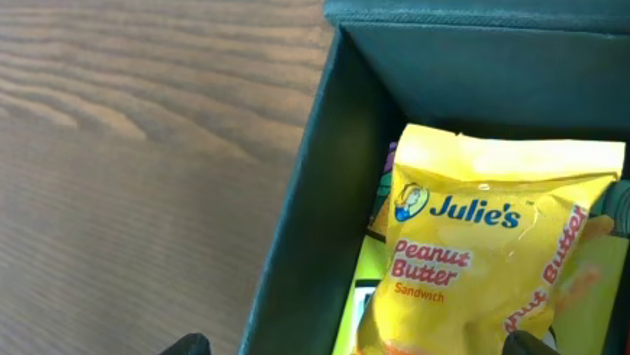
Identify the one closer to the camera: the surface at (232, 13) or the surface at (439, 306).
I'd say the surface at (439, 306).

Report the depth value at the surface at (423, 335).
Roughly 11.3 cm from the viewpoint.

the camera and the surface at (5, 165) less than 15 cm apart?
No

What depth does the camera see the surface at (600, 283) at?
About 12.3 cm.

